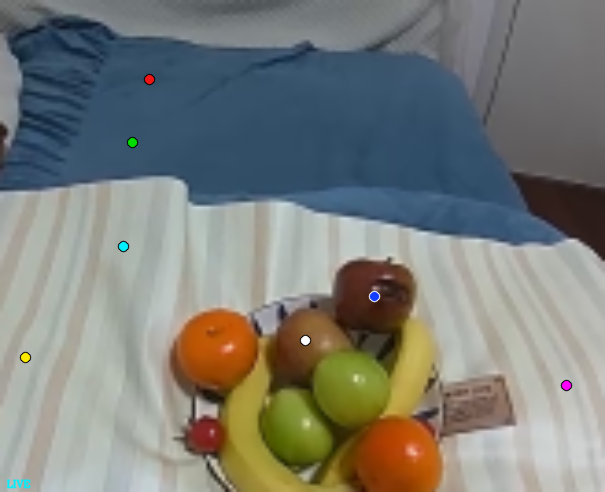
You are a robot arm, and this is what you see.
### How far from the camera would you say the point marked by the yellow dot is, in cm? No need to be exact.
39 centimeters

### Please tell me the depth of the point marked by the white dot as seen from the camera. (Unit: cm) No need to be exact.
41 centimeters

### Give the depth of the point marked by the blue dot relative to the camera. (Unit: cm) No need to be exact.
41 centimeters

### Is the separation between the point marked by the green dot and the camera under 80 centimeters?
no

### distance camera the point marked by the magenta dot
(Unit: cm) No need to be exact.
44 centimeters

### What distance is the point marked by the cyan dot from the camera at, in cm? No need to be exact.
47 centimeters

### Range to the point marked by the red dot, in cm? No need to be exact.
140 centimeters

